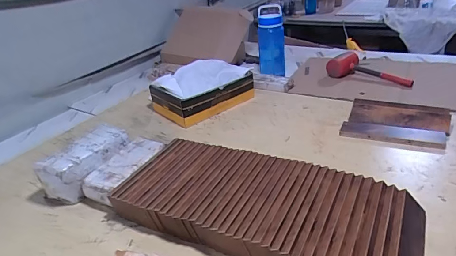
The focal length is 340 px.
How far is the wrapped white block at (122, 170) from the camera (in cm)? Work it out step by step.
Opposite edges: (145, 139), (91, 199)
True span: about 20.1 cm
Span in pixels = sqrt((145 - 91)^2 + (199 - 139)^2) = 81 px
Distance = focal length * true span / span in pixels = 340 * 20.1 / 81 = 84.4 cm
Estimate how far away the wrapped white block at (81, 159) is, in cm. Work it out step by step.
Opposite edges: (43, 189), (128, 139)
True span: about 24.6 cm
Span in pixels = sqrt((128 - 43)^2 + (189 - 139)^2) = 99 px
Distance = focal length * true span / span in pixels = 340 * 24.6 / 99 = 84.5 cm
